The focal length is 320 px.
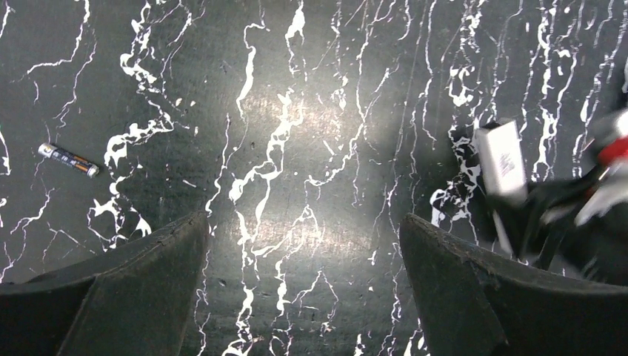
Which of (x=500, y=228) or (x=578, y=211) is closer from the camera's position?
(x=578, y=211)

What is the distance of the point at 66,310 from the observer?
0.205ft

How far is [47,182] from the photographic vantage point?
0.853 ft

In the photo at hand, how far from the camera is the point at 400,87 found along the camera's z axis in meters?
0.33

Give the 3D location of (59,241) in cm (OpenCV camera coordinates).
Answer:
(-21.0, 5.1, 26.7)

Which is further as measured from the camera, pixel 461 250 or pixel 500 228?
pixel 500 228

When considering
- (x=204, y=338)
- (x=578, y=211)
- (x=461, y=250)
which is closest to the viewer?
(x=461, y=250)

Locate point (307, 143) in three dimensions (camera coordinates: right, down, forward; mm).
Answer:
(-1, -36, 310)

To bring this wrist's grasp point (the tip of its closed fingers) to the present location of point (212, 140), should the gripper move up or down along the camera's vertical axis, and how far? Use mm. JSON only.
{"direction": "up", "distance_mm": 54}

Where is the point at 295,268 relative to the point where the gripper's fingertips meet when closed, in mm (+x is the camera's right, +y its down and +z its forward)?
(-10, 70, 173)

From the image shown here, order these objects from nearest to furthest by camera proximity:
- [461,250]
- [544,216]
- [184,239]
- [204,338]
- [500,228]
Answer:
1. [461,250]
2. [184,239]
3. [544,216]
4. [204,338]
5. [500,228]

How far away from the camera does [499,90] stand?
1.170ft

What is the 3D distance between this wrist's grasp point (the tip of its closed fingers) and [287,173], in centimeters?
16.2

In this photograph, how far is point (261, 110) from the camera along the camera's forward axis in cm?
29.5

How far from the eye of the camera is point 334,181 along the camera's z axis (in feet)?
1.05

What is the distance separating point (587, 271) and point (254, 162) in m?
0.28

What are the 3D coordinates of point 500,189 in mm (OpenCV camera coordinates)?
(200, 9, 329)

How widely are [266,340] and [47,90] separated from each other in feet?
0.97

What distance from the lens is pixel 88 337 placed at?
69mm

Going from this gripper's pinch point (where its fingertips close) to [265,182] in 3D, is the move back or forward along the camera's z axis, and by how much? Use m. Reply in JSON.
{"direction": "forward", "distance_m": 0.155}

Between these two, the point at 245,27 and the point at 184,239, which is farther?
the point at 245,27

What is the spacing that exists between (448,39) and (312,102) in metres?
0.16

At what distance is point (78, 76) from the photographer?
0.841 feet

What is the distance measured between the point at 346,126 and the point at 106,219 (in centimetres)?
23.4

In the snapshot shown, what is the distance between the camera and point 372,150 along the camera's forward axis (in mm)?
327

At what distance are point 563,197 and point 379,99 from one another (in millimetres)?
174

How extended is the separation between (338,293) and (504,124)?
0.780ft
